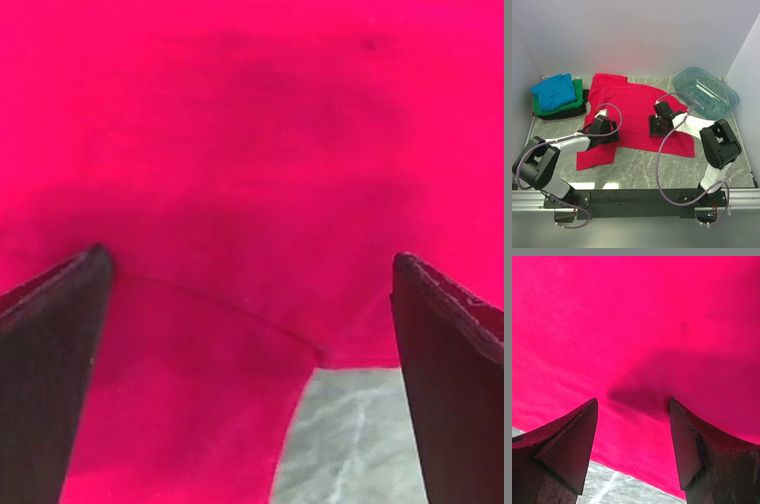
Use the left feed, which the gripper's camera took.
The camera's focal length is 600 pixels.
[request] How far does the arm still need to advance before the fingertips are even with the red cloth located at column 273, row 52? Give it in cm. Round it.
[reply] 4cm
